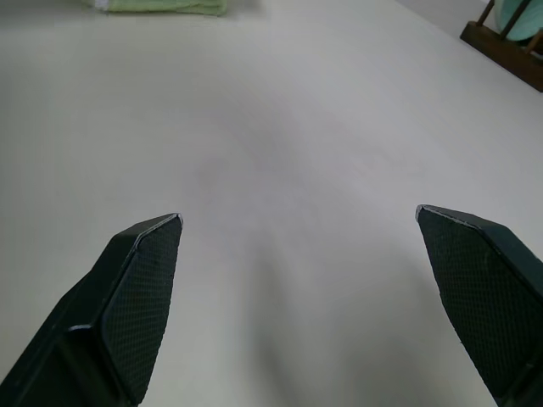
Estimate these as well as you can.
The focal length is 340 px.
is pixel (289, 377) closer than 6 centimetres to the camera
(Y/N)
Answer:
N
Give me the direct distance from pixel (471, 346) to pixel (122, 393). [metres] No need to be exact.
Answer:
0.08
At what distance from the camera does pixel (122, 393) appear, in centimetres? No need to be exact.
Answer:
6
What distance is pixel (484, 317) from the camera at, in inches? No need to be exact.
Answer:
3
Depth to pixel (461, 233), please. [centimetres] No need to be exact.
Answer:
8
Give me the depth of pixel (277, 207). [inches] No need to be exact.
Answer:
8
